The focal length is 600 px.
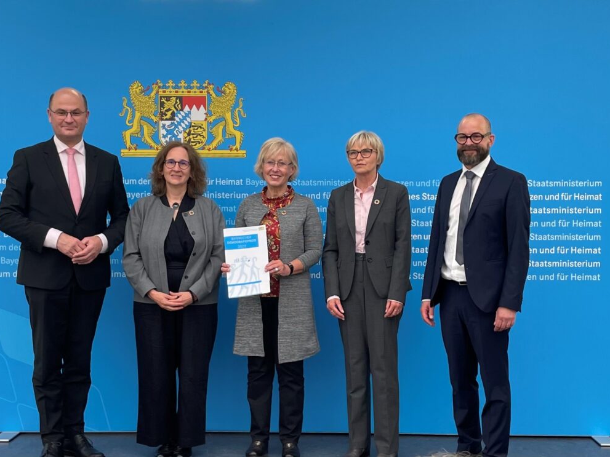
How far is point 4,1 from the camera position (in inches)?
164

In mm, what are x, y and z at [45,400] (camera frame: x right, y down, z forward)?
(-1464, 971, 3378)

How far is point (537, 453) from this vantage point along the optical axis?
3.83 meters

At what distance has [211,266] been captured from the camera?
350cm

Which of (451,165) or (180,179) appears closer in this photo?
(180,179)

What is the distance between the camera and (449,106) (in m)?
4.14

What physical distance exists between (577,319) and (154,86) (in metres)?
3.32

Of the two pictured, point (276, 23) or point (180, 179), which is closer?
point (180, 179)

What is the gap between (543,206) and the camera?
4123 mm

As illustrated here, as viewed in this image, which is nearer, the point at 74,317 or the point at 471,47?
the point at 74,317

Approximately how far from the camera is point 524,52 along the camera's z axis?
4.09 metres

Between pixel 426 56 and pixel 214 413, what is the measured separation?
2.89m

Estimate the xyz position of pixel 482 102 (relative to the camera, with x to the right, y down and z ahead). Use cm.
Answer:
(122, -86, 412)

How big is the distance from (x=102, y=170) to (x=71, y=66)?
1123 millimetres

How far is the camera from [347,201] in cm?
349

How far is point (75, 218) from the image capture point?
3395mm

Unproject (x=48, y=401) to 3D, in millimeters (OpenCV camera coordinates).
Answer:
(-1446, 980, 3384)

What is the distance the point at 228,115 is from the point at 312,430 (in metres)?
2.28

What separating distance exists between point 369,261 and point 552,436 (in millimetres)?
1988

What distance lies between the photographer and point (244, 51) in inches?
165

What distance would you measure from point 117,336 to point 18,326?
26.9 inches
